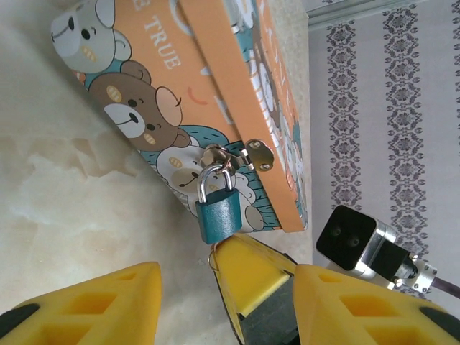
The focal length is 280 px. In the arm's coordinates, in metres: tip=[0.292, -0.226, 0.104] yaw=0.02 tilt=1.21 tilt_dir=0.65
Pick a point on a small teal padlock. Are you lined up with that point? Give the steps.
Small teal padlock: pixel (219, 211)
Spot straight below the gripper: (53, 256)
Gap right in the image ≈ 0.044 m
Gap up in the image ≈ 0.022 m
Image right, in the arm's axes = (cos(yaw), sin(yaw)) = (cos(0.02), sin(0.02)) = (1.000, 0.020)
Image up, in the arm's axes = (-sin(yaw), cos(yaw)) = (-0.020, 1.000)
Move = gap right × image right + gap up × image up = 0.044 × (1.000, 0.020) + 0.022 × (-0.020, 1.000) = (0.044, 0.023) m
Goal = tip + move = (0.292, -0.226) + (0.044, 0.023) = (0.336, -0.203) m
Distance to move = √(0.044² + 0.023²) = 0.050 m
Lined up (within 0.02 m)? 0.050 ≥ 0.02, so no
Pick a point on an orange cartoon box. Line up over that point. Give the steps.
Orange cartoon box: pixel (216, 65)
Spot straight below the gripper: (53, 256)
Gap right in the image ≈ 0.005 m
Gap up in the image ≈ 0.079 m
Image right, in the arm's axes = (cos(yaw), sin(yaw)) = (cos(0.02), sin(0.02)) = (1.000, 0.020)
Image up, in the arm's axes = (-sin(yaw), cos(yaw)) = (-0.020, 1.000)
Move = gap right × image right + gap up × image up = 0.005 × (1.000, 0.020) + 0.079 × (-0.020, 1.000) = (0.003, 0.079) m
Goal = tip + move = (0.292, -0.226) + (0.003, 0.079) = (0.295, -0.147) m
Distance to move = √(0.003² + 0.079²) = 0.079 m
Lined up before the move (within 0.02 m)? 0.079 ≥ 0.02, so no
